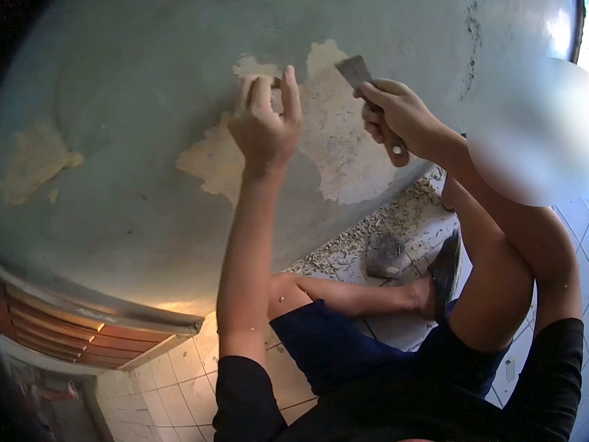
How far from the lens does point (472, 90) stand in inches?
16.65

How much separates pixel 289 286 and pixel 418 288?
0.339m

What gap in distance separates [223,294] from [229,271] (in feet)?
0.123

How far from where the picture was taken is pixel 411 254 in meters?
0.610

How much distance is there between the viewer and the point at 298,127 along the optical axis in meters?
0.263

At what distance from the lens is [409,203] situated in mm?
680

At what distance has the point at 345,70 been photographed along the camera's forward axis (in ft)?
0.882

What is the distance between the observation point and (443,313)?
1.388 ft

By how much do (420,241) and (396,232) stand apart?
81 mm

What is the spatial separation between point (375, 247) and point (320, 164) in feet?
1.136

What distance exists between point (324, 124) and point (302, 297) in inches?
15.81

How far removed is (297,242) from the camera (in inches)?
25.93

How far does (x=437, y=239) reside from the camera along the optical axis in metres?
0.595

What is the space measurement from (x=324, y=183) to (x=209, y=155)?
0.266m

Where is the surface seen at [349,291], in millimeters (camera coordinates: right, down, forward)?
(137, 178, 543)

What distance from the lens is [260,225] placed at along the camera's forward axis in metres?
0.296

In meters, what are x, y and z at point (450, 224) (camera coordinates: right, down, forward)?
(0.497, 0.011, 0.602)

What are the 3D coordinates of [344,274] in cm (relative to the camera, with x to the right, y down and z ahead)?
(15.1, 16.5, 67.1)
